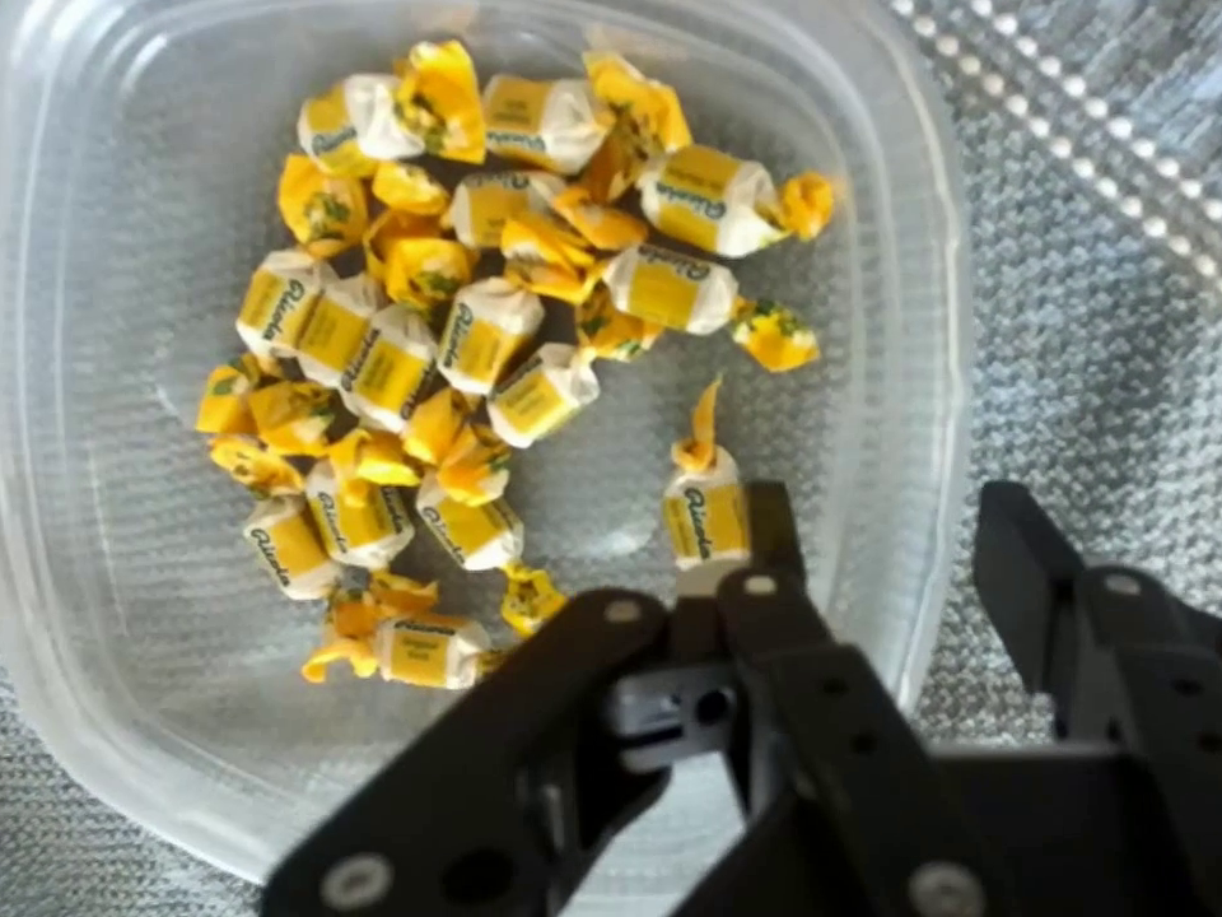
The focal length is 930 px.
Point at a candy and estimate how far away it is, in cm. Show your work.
Pixel: (474, 330)
Endpoints: (457, 388), (512, 286)
Apparent size = √((512 - 457)² + (388 - 286)²) = 116 px
Actual size ≈ 2.3 cm
Distance = focal length × actual size / apparent size = 930 × 2.3 / 116 = 18.4 cm
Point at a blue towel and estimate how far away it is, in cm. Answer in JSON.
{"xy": [1087, 420], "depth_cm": 18.0}
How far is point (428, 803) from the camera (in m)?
0.09
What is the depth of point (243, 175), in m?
0.19
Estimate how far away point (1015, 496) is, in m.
0.16
